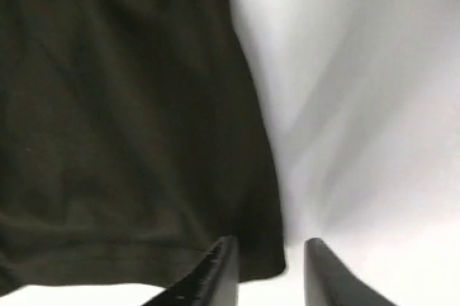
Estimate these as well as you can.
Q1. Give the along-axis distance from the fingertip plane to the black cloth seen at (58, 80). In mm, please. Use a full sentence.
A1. The remaining forward travel before the fingers are even with the black cloth seen at (58, 80) is 39 mm.

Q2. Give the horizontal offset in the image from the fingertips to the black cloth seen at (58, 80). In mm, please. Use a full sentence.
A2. The horizontal offset in the image from the tool tip to the black cloth seen at (58, 80) is 64 mm to the left.

